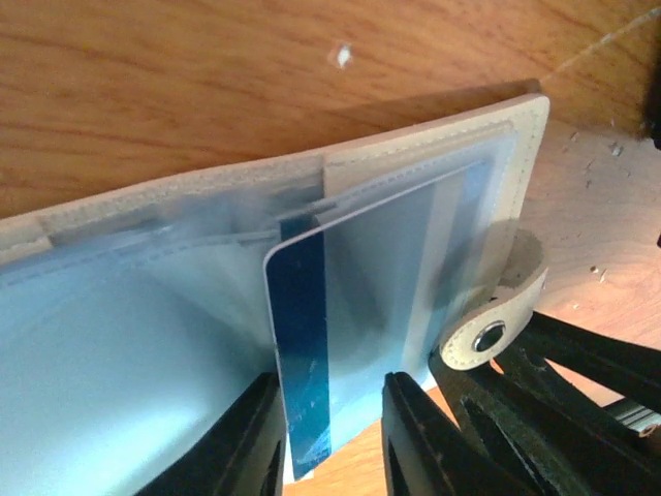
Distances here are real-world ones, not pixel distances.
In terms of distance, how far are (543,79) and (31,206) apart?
10.2 centimetres

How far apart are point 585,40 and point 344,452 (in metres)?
0.149

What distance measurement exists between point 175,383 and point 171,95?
52 millimetres

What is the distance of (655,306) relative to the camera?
0.788ft

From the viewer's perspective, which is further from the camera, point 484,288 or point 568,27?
point 484,288

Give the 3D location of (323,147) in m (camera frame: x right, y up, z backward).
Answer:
(-0.001, 0.019, -0.074)

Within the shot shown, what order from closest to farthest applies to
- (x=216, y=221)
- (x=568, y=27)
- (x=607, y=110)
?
(x=216, y=221)
(x=568, y=27)
(x=607, y=110)

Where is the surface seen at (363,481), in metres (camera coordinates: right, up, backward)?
(0.016, -0.104, -0.181)

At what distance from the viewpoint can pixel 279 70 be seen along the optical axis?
2.48 inches

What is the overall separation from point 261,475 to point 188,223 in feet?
0.173

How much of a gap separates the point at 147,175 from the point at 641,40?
4.64 inches

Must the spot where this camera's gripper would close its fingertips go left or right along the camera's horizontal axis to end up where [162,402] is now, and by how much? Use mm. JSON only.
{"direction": "left", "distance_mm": 33}

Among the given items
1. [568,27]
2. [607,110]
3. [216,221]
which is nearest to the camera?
[216,221]

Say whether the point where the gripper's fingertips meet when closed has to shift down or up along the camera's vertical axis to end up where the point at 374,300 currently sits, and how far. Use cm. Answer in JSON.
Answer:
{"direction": "up", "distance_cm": 2.4}

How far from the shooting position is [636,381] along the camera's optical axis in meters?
0.102

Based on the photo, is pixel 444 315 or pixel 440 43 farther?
pixel 444 315

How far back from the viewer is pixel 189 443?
0.088 meters

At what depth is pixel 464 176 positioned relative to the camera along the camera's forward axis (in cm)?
8.5

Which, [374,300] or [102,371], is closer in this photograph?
[102,371]

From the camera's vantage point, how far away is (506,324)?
4.12 inches

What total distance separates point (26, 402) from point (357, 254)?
0.198ft

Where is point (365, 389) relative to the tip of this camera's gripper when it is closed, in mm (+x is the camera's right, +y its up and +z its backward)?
(9, -4, -16)

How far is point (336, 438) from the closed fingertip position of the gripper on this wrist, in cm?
3.2

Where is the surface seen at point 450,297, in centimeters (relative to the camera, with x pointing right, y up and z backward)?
(3.3, -1.3, -10.9)

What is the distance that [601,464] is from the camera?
3.34 inches

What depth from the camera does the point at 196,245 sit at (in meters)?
0.065

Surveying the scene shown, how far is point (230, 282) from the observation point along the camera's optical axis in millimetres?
71
